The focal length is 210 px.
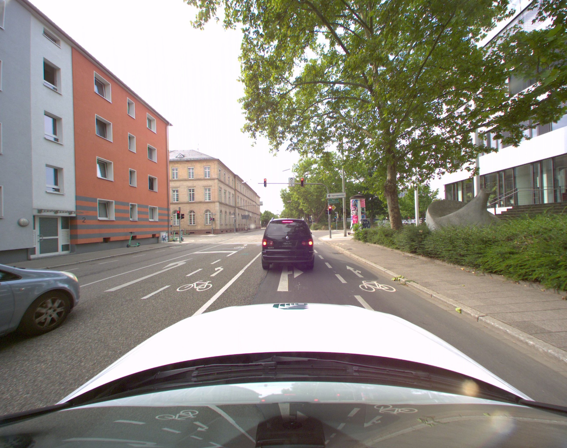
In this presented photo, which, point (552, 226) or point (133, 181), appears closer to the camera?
point (552, 226)

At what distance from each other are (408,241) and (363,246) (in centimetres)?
346

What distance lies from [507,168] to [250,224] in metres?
58.8

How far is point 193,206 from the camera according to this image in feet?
127

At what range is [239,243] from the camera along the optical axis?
681 inches

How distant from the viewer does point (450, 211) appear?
8.82 m

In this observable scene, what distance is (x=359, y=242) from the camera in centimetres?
1456

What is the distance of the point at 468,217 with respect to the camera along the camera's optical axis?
7.52 metres

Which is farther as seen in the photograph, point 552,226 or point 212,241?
point 212,241

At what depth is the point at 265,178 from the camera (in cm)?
2100

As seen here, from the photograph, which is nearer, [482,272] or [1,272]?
[1,272]

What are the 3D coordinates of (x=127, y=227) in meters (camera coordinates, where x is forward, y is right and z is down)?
(16.28, -12.28, 0.34)

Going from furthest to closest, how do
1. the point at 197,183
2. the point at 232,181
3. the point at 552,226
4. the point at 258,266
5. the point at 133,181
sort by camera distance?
1. the point at 232,181
2. the point at 197,183
3. the point at 133,181
4. the point at 258,266
5. the point at 552,226

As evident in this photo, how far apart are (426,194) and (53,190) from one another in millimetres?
55103

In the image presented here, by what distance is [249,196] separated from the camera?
6768 centimetres

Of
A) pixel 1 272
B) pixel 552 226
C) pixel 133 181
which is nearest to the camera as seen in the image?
pixel 1 272

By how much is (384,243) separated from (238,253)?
7.69 meters

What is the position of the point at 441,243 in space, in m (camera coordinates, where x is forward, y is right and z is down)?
(6.57, 4.77, 0.64)

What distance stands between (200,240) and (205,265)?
18.0m

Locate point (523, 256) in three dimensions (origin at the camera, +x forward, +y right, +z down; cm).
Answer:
(431, 479, 68)

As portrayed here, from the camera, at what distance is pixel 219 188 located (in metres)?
39.8

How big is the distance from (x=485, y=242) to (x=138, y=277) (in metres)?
9.72

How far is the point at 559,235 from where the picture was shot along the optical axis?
13.6 ft
